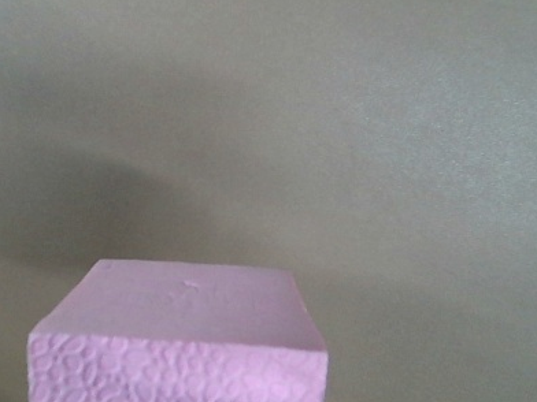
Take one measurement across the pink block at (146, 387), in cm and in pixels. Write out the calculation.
Physical size ≈ 6.1 cm
Endpoints: (28, 386), (324, 391)
Apparent size = √((324 − 28)² + (391 − 386)²) = 296 px
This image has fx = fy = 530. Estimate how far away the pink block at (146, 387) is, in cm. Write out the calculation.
Distance = focal length × physical size / apparent size = 530 × 6.1 / 296 = 10.9 cm
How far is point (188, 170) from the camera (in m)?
0.289
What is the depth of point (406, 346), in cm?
29.4
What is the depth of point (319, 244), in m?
0.289
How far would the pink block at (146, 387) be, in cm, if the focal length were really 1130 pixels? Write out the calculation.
Distance = focal length × physical size / apparent size = 1130 × 6.1 / 296 = 23.3 cm
